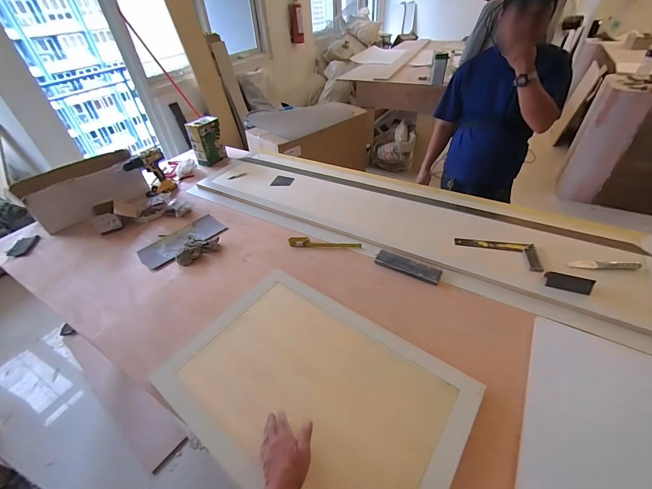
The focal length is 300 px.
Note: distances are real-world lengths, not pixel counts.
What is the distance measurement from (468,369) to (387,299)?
0.879 feet

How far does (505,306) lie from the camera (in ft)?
2.67

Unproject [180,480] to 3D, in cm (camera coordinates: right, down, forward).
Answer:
(-61.6, 99.9, 125.3)

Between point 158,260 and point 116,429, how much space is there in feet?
3.01

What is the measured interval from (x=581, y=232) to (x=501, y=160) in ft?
1.48

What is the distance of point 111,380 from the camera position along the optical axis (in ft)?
5.11

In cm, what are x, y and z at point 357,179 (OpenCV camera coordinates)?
(16.7, -35.0, 159.2)

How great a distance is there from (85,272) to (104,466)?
2.918ft

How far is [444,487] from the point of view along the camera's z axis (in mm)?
561

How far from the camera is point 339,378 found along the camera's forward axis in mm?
745

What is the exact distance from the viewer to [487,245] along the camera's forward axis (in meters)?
1.05

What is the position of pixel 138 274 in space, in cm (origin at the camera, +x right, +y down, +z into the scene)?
(-66.8, 10.5, 105.3)

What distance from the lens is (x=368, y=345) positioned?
78.1 centimetres

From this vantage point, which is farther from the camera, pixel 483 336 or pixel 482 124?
pixel 482 124

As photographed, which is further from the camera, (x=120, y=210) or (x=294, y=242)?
(x=120, y=210)

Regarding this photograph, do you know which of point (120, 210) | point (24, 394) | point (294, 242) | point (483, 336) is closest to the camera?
point (483, 336)

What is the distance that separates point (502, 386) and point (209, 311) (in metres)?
0.84

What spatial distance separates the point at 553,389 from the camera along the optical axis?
734 mm

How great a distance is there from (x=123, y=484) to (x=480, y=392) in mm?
1480

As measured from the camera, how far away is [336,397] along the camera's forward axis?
72.0cm

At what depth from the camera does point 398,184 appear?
4.940ft

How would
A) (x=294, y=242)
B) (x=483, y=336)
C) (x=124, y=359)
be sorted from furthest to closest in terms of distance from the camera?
(x=294, y=242)
(x=124, y=359)
(x=483, y=336)
